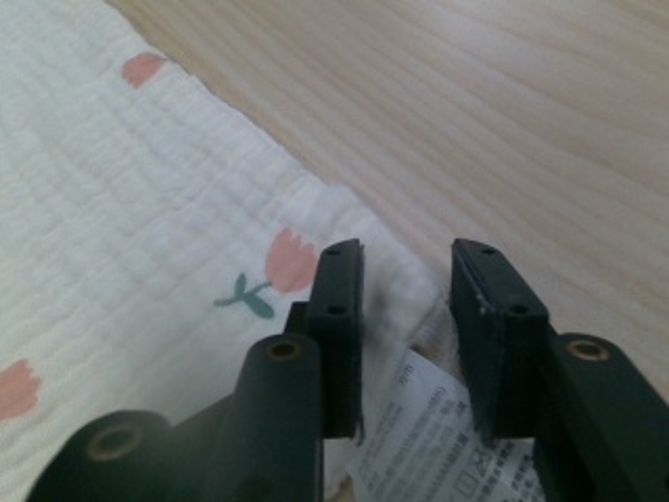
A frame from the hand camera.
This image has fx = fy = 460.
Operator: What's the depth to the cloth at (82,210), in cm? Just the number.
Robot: 15.5
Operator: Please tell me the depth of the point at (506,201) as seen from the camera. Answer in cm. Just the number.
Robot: 12.4
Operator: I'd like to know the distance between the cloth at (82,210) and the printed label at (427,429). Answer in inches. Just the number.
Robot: 5.2
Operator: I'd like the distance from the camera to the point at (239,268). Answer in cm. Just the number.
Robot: 13.6
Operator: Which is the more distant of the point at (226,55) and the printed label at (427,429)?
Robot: point at (226,55)
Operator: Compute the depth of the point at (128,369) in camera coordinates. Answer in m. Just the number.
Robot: 0.129
